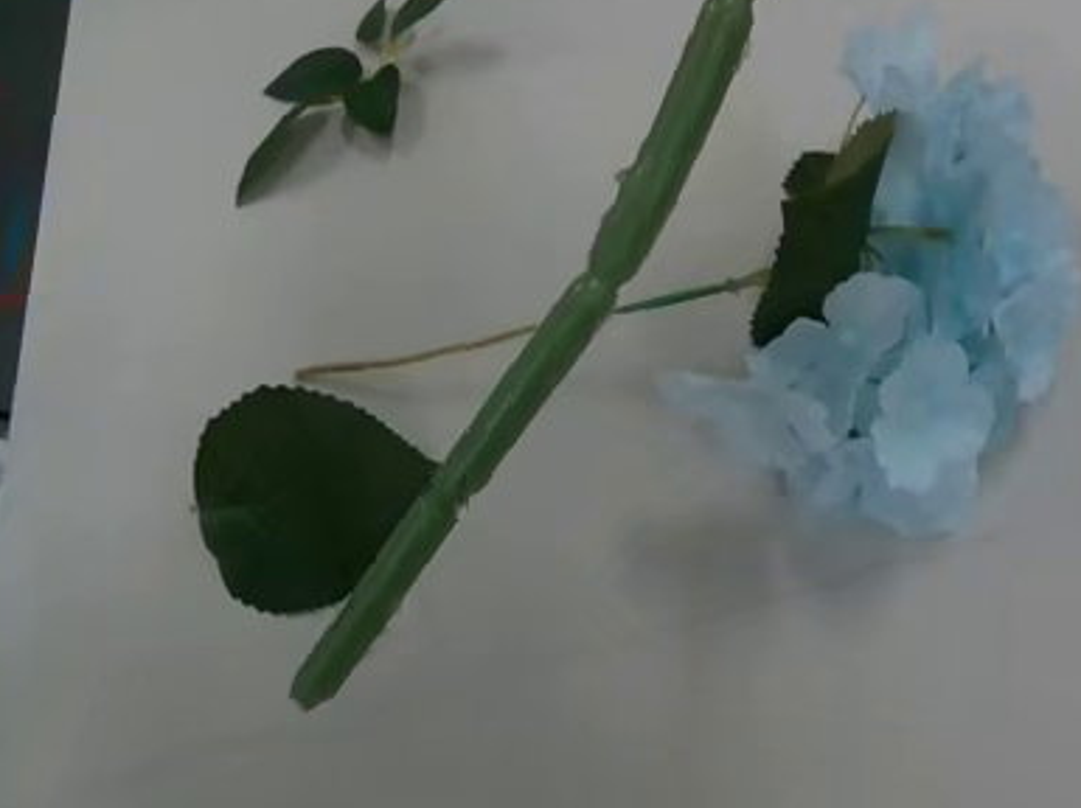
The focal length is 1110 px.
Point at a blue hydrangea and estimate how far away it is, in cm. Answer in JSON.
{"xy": [897, 396], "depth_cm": 34.2}
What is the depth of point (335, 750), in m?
0.391
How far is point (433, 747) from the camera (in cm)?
38.3
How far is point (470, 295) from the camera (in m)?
0.488
